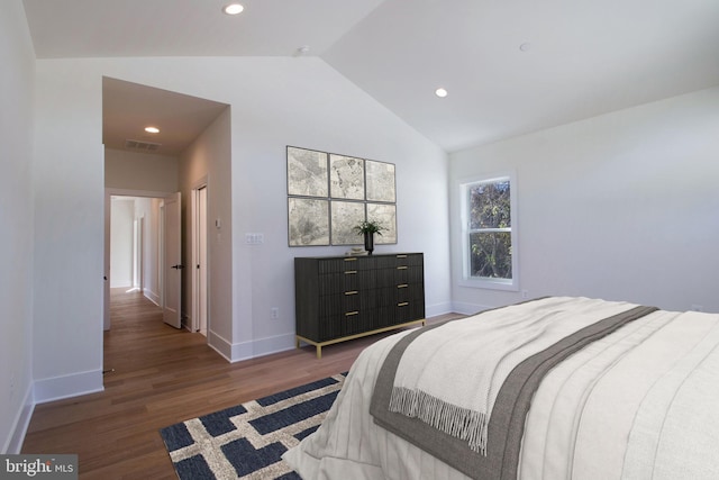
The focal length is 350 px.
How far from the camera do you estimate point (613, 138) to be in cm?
396

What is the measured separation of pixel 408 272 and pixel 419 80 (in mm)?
2294

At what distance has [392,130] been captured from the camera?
4.93 metres

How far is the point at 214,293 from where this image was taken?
394cm

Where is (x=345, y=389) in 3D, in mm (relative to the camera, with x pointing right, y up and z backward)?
(-68, -725, -1692)

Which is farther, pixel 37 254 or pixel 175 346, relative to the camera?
pixel 175 346

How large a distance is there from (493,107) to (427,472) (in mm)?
4122

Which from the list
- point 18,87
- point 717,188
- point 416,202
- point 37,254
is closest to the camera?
point 18,87

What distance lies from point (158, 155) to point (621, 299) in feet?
21.0

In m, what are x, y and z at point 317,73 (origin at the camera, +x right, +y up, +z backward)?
(-0.50, 1.97, -4.14)

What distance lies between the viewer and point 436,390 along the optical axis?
128 cm

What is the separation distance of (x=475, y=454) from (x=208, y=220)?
3.78 metres

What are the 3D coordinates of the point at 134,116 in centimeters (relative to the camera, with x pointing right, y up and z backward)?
(-243, 133, -376)

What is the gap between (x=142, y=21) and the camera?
2.50 meters

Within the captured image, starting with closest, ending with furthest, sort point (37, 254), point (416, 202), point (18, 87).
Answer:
point (18, 87)
point (37, 254)
point (416, 202)

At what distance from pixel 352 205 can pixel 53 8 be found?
3053 millimetres

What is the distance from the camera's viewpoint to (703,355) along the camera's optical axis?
125cm

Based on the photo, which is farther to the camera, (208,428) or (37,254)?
(37,254)

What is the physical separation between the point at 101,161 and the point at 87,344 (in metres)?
1.50

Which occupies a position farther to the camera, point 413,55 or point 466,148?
point 466,148

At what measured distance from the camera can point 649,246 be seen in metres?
3.71

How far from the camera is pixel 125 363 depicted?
3.48 meters

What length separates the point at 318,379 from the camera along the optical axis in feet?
9.79
